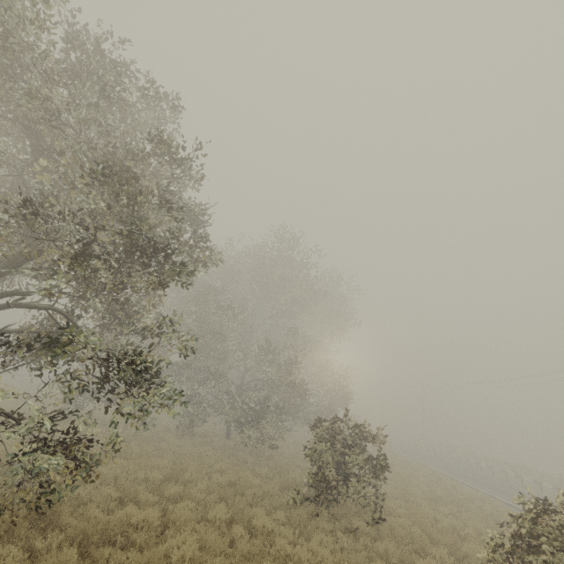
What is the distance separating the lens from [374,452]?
95.8 feet

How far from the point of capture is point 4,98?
6836mm

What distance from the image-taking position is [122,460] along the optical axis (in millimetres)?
11703

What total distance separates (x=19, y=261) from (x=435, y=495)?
20.2 metres

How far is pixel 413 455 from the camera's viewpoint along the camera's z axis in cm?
3356

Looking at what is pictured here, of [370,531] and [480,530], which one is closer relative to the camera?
[370,531]

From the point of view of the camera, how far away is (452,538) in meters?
9.01

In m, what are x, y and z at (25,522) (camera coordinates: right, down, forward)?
(-5.53, 5.17, 6.07)

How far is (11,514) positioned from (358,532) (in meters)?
9.35

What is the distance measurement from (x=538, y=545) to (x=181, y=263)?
32.7ft

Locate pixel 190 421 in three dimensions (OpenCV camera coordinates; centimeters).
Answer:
(-639, 978, 1975)

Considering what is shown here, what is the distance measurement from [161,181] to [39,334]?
16.9 feet

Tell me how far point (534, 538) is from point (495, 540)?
0.82m

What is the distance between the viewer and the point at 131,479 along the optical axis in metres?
10.1

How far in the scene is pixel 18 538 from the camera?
18.7 ft

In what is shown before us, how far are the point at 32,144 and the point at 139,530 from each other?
10.5m

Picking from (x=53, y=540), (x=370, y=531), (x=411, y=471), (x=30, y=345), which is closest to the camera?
(x=30, y=345)

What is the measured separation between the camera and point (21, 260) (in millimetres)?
6812

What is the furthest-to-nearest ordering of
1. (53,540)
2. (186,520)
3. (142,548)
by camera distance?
(186,520) → (142,548) → (53,540)

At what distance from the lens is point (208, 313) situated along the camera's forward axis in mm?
19016

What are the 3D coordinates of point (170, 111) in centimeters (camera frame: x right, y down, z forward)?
(-350, -535, 885)

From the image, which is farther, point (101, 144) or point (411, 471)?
point (411, 471)

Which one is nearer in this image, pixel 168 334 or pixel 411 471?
pixel 168 334
